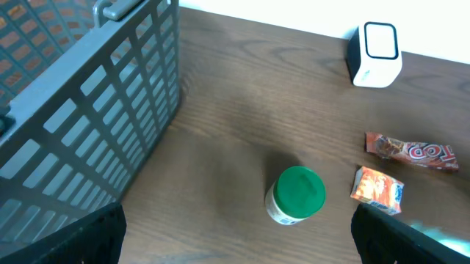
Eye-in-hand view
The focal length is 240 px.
Compute the distance along the gripper's forward axis from the finger tips to the green-lidded white-labelled jar. Report lengths in millimeters.
=> 168 mm ahead.
distance left right from fingers to the green-lidded white-labelled jar? Report lengths in millimeters.
=> From here, 77 mm to the right.
